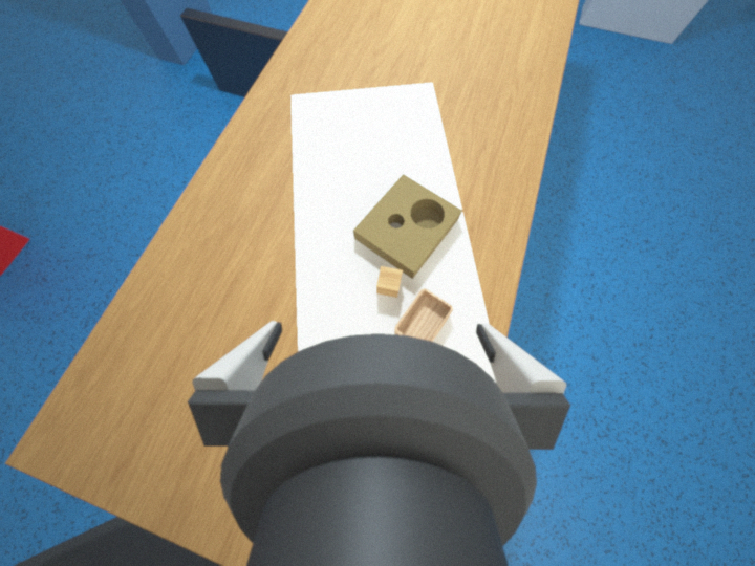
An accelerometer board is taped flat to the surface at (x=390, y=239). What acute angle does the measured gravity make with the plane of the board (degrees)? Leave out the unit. 90
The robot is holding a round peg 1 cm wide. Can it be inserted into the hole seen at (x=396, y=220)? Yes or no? Yes.
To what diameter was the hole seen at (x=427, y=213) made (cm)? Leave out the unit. 5
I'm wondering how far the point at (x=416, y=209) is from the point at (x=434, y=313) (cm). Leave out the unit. 16
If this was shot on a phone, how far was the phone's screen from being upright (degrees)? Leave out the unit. 71
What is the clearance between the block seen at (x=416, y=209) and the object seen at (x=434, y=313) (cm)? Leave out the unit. 2
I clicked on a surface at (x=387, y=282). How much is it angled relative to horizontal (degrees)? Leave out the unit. 1
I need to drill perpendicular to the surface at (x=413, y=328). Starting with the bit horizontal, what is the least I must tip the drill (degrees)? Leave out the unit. 90
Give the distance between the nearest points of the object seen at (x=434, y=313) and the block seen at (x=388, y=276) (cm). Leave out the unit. 2
